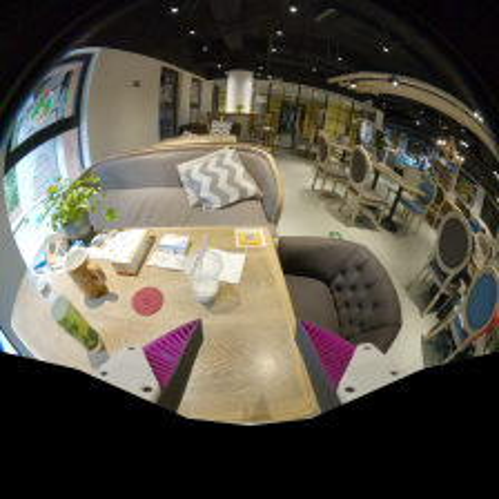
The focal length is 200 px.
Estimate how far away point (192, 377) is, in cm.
30.5
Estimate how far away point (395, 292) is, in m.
0.546
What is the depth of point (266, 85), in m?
4.311
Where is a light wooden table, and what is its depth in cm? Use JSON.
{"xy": [235, 346], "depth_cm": 37.2}
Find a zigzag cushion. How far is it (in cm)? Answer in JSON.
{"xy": [217, 179], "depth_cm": 120.0}
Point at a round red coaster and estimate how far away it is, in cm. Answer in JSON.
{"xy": [148, 299], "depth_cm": 43.3}
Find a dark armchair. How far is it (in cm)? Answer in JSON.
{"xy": [339, 284], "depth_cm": 79.3}
